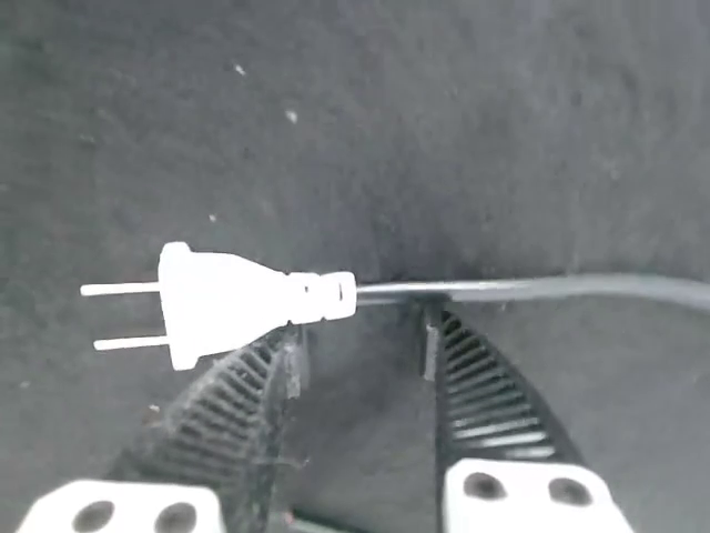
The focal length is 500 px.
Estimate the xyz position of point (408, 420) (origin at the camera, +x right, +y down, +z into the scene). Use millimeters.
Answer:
(16, 42, 133)

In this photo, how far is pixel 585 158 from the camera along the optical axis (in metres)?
0.109

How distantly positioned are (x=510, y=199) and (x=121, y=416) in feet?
0.327

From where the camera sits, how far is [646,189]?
11.5cm

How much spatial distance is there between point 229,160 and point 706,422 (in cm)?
16.6

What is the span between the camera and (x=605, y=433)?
0.151 metres

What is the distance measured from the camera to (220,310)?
0.354 feet

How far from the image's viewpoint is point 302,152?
3.80 inches

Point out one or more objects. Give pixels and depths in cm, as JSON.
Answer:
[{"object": "white two-prong plug", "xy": [227, 308], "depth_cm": 10.8}]

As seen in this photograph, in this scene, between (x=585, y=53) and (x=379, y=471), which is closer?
(x=585, y=53)

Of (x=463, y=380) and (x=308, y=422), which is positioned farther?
(x=308, y=422)

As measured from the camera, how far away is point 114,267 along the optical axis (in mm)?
99

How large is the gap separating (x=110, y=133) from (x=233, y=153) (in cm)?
2.1

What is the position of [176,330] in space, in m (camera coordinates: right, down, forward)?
(-0.037, 0.015, 0.108)

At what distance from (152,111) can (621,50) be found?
0.090 meters

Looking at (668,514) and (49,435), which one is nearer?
(49,435)

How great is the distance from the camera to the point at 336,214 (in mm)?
104

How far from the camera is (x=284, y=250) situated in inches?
4.13
